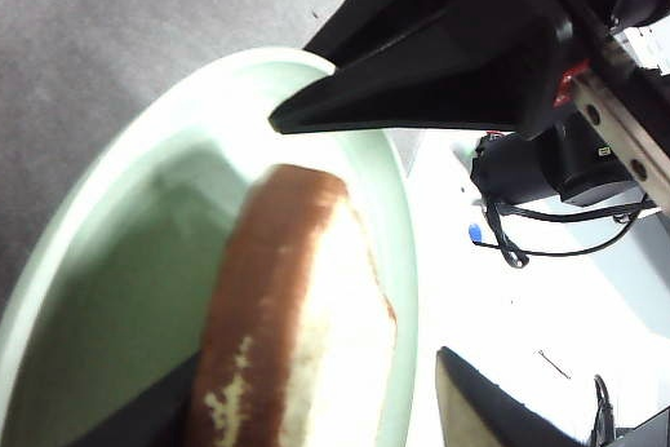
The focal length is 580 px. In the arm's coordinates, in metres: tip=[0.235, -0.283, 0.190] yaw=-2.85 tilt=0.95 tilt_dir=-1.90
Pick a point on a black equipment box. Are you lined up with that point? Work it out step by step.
Black equipment box: pixel (651, 443)
Where the gripper would land if lowered vertically: (329, 364)
Offset right in the image ≈ 0.315 m
Offset up in the image ≈ -0.014 m
Image right, in the arm's axes = (cos(yaw), sin(yaw)) = (cos(-2.85), sin(-2.85)) = (-0.958, -0.287)
Image up, in the arm's axes = (-sin(yaw), cos(yaw)) = (0.287, -0.958)
Move = offset right · image right + offset up · image up = 0.315 · (-0.958, -0.287) + (-0.014) · (0.287, -0.958) = (-0.306, -0.077) m
Goal = tip + move = (0.235, -0.283) + (-0.306, -0.077) = (-0.071, -0.360) m
Length of the move = √((-0.306)² + (-0.077)²) = 0.316 m
Lined up (within 0.02 m)? 0.316 ≥ 0.02, so no
